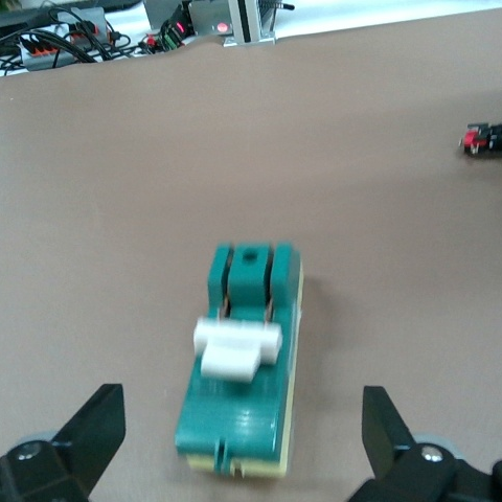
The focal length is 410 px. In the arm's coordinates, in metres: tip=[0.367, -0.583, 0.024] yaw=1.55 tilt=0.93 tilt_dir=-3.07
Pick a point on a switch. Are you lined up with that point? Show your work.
Switch: at (240, 366)
Going straight down, the gripper lands at: (244, 410)
Offset right in the image ≈ 0.000 m
Offset up in the image ≈ 0.012 m
Image right, in the arm's axes = (cos(yaw), sin(yaw)) = (cos(1.55), sin(1.55)) = (0.021, 1.000)
Image up, in the arm's axes = (-sin(yaw), cos(yaw)) = (-1.000, 0.021)
Move = offset right · image right + offset up · image up = 0.000 · (0.021, 1.000) + 0.012 · (-1.000, 0.021) = (-0.012, 0.000) m
Target = tip + move = (0.367, -0.583) + (-0.012, 0.000) = (0.355, -0.583) m
Distance to move = √((-0.012)² + 0.000²) = 0.012 m
Lined up (within 0.02 m)? 0.012 < 0.02, so yes
